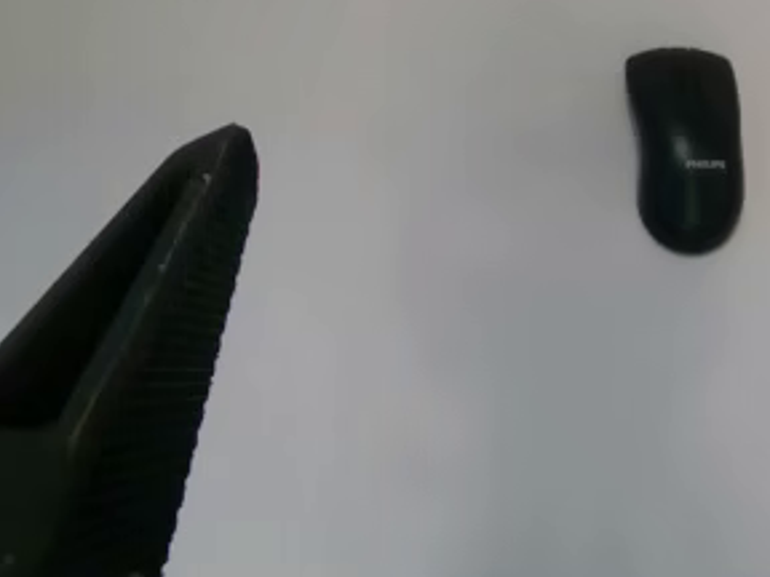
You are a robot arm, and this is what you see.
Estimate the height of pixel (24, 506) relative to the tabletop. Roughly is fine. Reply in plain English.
Relative to the tabletop, the height of pixel (24, 506) is 13 inches.
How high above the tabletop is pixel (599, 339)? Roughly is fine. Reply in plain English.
Measured up from the tabletop, pixel (599, 339) is at 0 inches.
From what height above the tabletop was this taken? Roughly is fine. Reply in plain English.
The lens's height over the tabletop is 16 inches.
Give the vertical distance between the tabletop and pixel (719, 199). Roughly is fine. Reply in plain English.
Measured up from the tabletop, pixel (719, 199) is at 1 inch.
